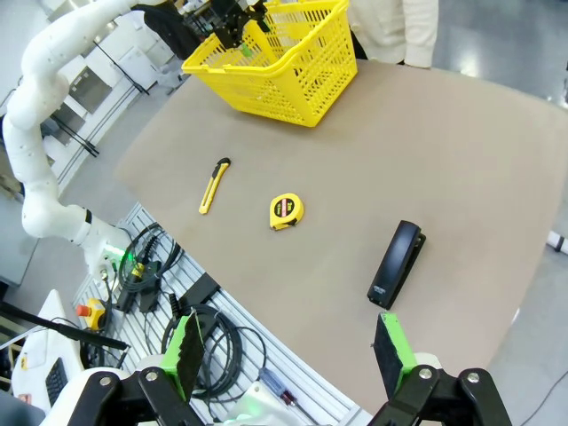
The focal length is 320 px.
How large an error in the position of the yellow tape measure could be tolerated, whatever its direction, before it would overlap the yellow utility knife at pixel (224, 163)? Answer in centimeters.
16.9
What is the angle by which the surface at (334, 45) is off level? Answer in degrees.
82
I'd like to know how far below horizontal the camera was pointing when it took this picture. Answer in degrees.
49
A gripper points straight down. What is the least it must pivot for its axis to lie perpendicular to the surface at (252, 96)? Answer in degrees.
83
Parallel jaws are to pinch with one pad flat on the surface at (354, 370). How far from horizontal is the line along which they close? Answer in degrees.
90
